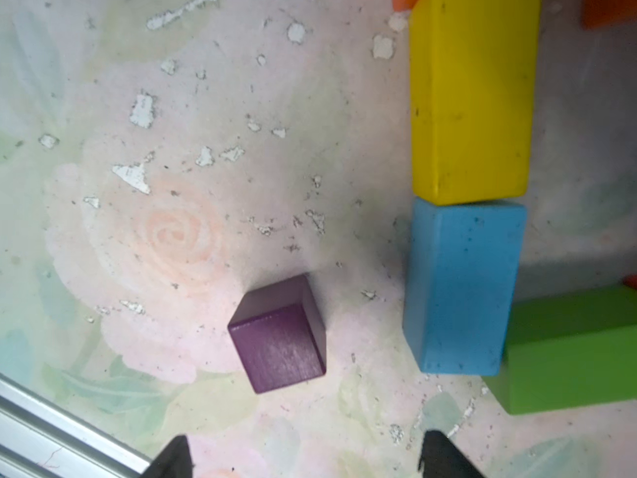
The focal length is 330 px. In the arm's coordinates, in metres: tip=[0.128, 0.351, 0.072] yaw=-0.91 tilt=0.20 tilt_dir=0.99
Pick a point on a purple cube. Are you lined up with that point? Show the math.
Purple cube: pixel (277, 330)
Where the gripper would land: (304, 378)
Offset right in the picture ≈ -0.010 m
Offset up in the picture ≈ 0.018 m
Picture right, in the arm's axes = (cos(yaw), sin(yaw)) = (cos(-0.91), sin(-0.91)) = (0.614, -0.790)
Picture up, in the arm's axes = (-sin(yaw), cos(yaw)) = (0.790, 0.614)
Move = offset right × picture right + offset up × picture up = -0.010 × (0.614, -0.790) + 0.018 × (0.790, 0.614) = (0.008, 0.019) m
Target = tip + move = (0.128, 0.351) + (0.008, 0.019) = (0.136, 0.370) m
Distance to move = √(0.008² + 0.019²) = 0.021 m
Lined up (within 0.02 m)? 0.021 ≥ 0.02, so no
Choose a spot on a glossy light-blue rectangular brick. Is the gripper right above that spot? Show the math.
Glossy light-blue rectangular brick: pixel (467, 238)
Where the gripper would land: (304, 378)
Offset right in the picture ≈ 0.051 m
Offset up in the picture ≈ 0.051 m
Picture right, in the arm's axes = (cos(yaw), sin(yaw)) = (cos(-0.91), sin(-0.91)) = (0.614, -0.790)
Picture up, in the arm's axes = (-sin(yaw), cos(yaw)) = (0.790, 0.614)
Move = offset right × picture right + offset up × picture up = 0.051 × (0.614, -0.790) + 0.051 × (0.790, 0.614) = (0.072, -0.009) m
Target = tip + move = (0.128, 0.351) + (0.072, -0.009) = (0.200, 0.342) m
Distance to move = √(0.072² + (-0.009)²) = 0.073 m
Lined up (within 0.02 m)? 0.073 ≥ 0.02, so no
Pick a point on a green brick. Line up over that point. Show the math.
Green brick: pixel (597, 346)
Where the gripper would land: (304, 378)
Offset right in the picture ≈ 0.101 m
Offset up in the picture ≈ 0.015 m
Picture right, in the arm's axes = (cos(yaw), sin(yaw)) = (cos(-0.91), sin(-0.91)) = (0.614, -0.790)
Picture up, in the arm's axes = (-sin(yaw), cos(yaw)) = (0.790, 0.614)
Move = offset right × picture right + offset up × picture up = 0.101 × (0.614, -0.790) + 0.015 × (0.790, 0.614) = (0.074, -0.071) m
Target = tip + move = (0.128, 0.351) + (0.074, -0.071) = (0.202, 0.280) m
Distance to move = √(0.074² + (-0.071)²) = 0.103 m
Lined up before the move (within 0.02 m)? 0.103 ≥ 0.02, so no
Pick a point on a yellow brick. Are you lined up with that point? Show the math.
Yellow brick: pixel (473, 19)
Where the gripper would land: (304, 378)
Offset right in the picture ≈ 0.044 m
Offset up in the picture ≈ 0.107 m
Picture right, in the arm's axes = (cos(yaw), sin(yaw)) = (cos(-0.91), sin(-0.91)) = (0.614, -0.790)
Picture up, in the arm's axes = (-sin(yaw), cos(yaw)) = (0.790, 0.614)
Move = offset right × picture right + offset up × picture up = 0.044 × (0.614, -0.790) + 0.107 × (0.790, 0.614) = (0.112, 0.031) m
Target = tip + move = (0.128, 0.351) + (0.112, 0.031) = (0.240, 0.382) m
Distance to move = √(0.112² + 0.031²) = 0.116 m
Lined up (within 0.02 m)? 0.116 ≥ 0.02, so no
